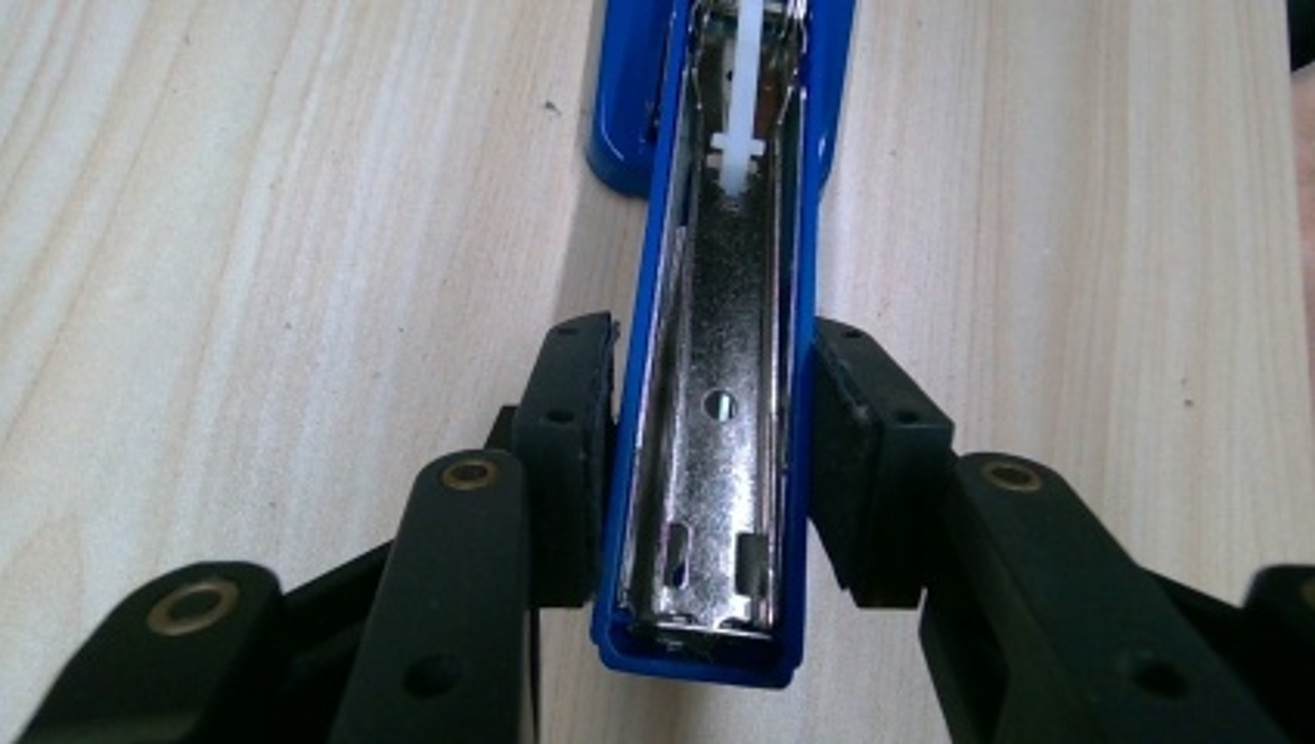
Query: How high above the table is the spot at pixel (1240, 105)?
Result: Approx. 0.0 centimetres
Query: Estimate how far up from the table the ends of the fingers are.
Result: Approx. 1.9 centimetres
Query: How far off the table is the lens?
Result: Approx. 12.7 centimetres
